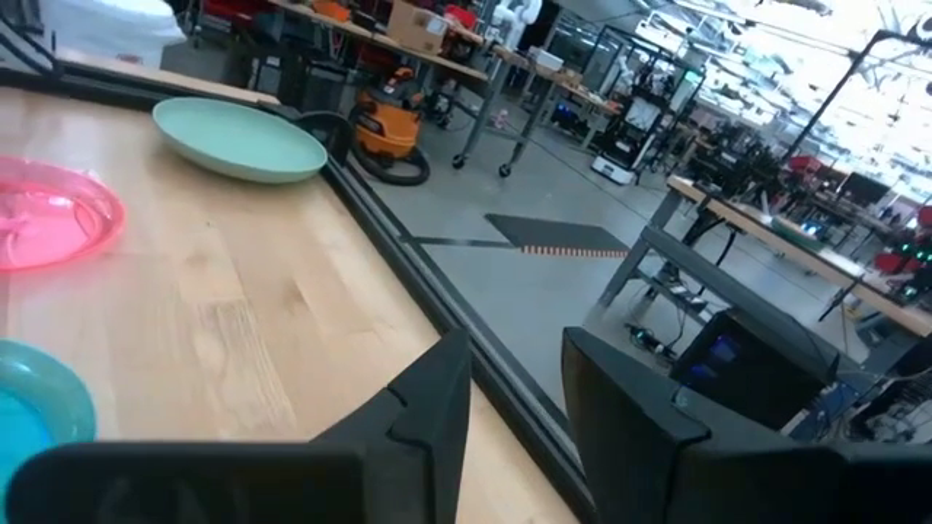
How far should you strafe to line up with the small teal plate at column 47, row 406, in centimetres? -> Left: 23.5 cm
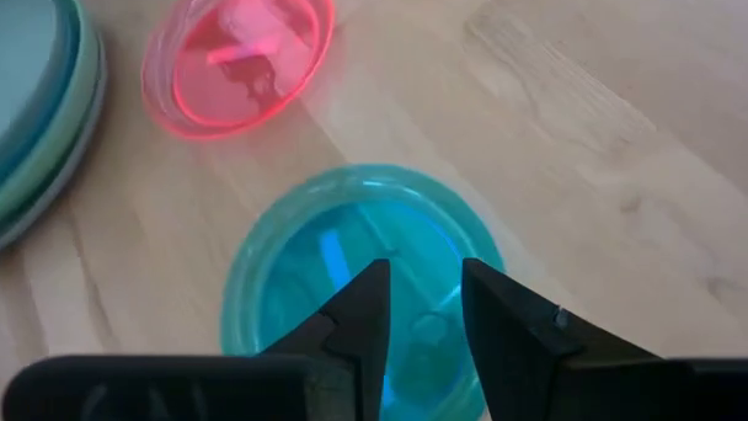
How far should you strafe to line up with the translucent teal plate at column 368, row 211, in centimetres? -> Left: 2.0 cm
